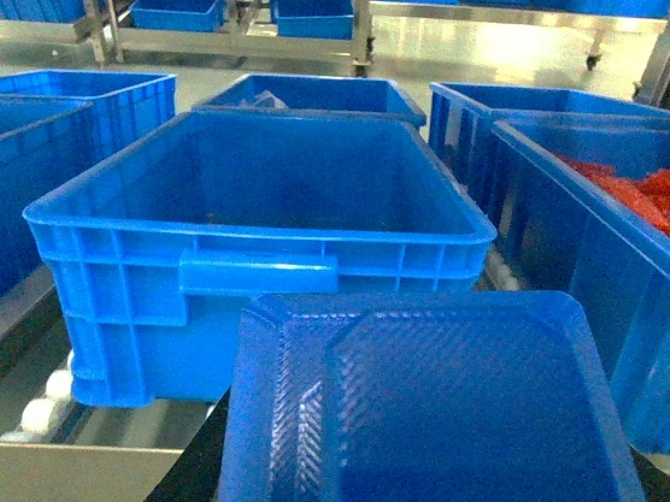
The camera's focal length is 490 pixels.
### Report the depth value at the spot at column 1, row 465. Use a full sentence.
From the viewpoint of this photo, the spot at column 1, row 465 is 33.1 cm away.

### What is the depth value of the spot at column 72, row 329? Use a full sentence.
The spot at column 72, row 329 has a depth from the camera of 35.5 cm.

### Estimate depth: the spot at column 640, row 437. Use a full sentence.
The camera is separated from the spot at column 640, row 437 by 35.8 cm.

